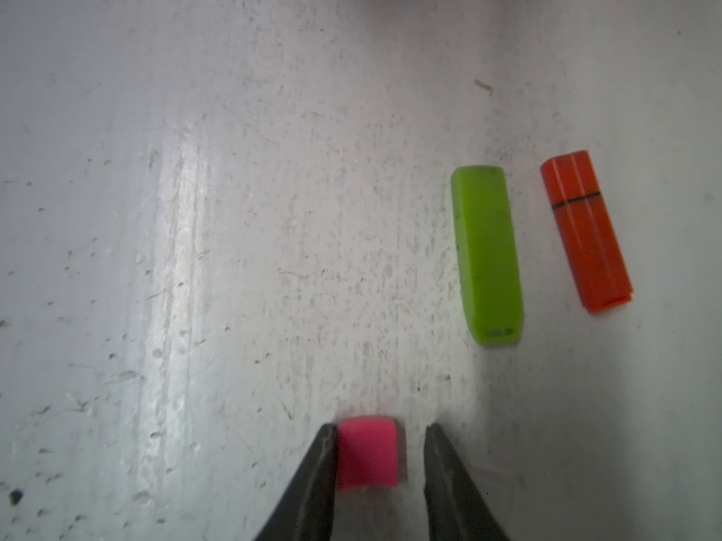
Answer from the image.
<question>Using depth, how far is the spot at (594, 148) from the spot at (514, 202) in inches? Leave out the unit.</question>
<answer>1.7</answer>
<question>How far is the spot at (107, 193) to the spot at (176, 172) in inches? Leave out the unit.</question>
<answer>0.9</answer>
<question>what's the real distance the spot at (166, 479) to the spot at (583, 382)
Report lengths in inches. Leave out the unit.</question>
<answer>5.6</answer>
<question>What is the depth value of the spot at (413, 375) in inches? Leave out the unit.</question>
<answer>4.1</answer>
